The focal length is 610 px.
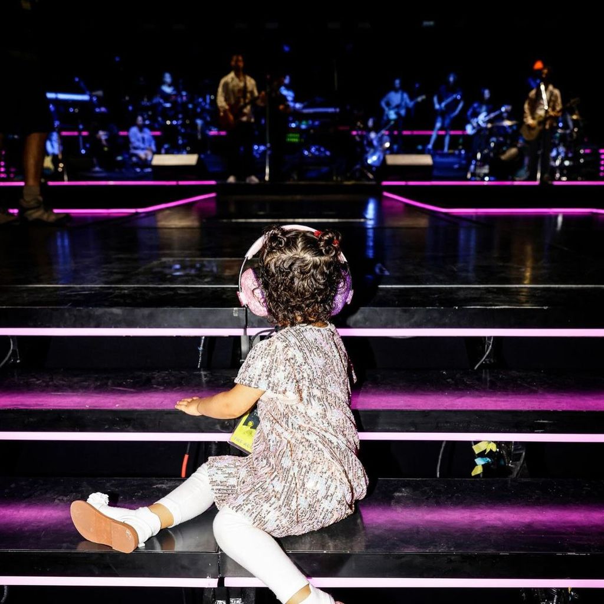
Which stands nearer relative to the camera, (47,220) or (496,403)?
(496,403)

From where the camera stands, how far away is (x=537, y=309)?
1907mm

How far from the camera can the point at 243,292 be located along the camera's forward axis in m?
1.56

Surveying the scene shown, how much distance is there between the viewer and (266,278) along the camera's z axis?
4.66 feet

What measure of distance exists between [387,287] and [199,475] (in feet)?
3.23

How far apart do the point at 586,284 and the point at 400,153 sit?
8.20 metres

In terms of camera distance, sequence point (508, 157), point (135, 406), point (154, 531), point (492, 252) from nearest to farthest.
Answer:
point (154, 531), point (135, 406), point (492, 252), point (508, 157)

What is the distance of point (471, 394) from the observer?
1.82 meters

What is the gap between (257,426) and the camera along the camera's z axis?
1555mm

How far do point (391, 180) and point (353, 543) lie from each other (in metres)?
7.35

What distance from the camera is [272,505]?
4.56 ft

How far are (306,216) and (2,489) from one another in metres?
3.42

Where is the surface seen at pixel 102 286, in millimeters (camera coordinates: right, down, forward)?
(-718, -54, 2182)

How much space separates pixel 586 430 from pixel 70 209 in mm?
4617

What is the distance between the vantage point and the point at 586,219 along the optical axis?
185 inches

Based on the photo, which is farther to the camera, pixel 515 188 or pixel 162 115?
pixel 162 115

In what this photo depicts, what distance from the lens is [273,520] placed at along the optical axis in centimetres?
139

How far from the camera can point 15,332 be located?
1.93 metres

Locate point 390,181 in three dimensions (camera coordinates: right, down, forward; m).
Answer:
(1.20, -1.63, 8.25)

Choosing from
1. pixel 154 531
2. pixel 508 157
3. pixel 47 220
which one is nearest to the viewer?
pixel 154 531

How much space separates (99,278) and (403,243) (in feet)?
5.57

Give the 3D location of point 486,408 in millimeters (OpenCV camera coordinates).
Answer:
(523, 302, 1720)

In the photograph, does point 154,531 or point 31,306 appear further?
point 31,306
